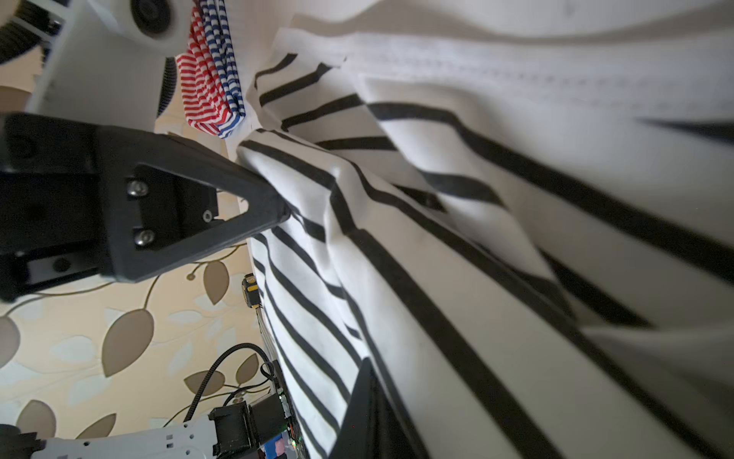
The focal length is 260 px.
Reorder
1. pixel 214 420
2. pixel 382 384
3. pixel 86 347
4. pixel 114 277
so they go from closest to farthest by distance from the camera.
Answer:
pixel 382 384, pixel 114 277, pixel 214 420, pixel 86 347

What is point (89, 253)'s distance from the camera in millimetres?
119

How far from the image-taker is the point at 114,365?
0.588m

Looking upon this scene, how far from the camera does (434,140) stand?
0.200 feet

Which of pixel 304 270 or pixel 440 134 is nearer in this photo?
pixel 440 134

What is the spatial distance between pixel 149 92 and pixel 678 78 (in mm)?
205

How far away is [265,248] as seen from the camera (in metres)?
0.156

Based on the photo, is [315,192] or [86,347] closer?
[315,192]

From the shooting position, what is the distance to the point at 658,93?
4.1cm

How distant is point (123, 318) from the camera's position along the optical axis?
0.583 meters

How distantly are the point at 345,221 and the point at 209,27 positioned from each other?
36.6cm

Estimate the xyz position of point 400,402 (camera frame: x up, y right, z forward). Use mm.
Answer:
(-40, 6, 60)

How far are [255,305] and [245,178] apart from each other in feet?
1.601

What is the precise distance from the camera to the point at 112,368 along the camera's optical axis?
58.7 centimetres

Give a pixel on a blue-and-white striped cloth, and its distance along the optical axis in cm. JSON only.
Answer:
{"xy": [228, 59], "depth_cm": 31.5}

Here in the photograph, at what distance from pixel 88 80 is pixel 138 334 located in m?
0.712

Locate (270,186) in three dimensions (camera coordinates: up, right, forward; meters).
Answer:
(0.016, -0.049, 0.120)

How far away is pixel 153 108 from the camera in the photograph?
0.146m
